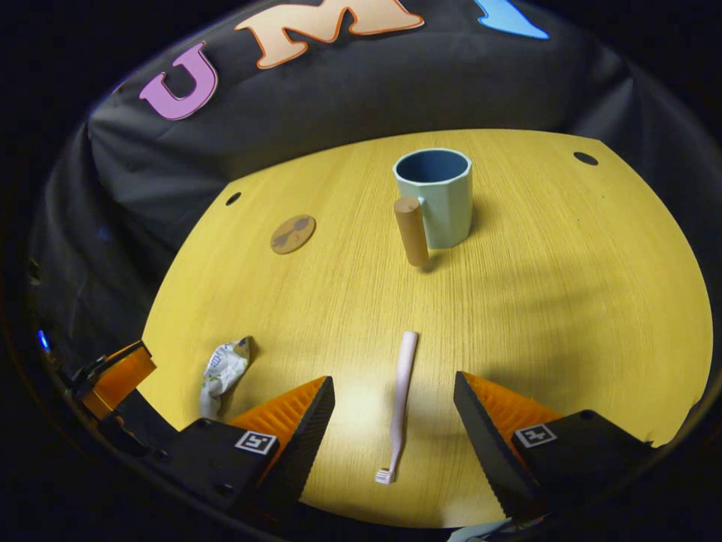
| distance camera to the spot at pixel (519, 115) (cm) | 34.8 |
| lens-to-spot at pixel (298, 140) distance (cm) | 52.3 |
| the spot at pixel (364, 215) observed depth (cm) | 33.7 |
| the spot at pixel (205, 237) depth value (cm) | 49.8 |
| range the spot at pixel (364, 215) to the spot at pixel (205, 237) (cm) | 42.0 |
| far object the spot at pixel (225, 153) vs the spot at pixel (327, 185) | spot at pixel (225, 153) |
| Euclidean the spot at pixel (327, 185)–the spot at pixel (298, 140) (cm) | 24.6 |
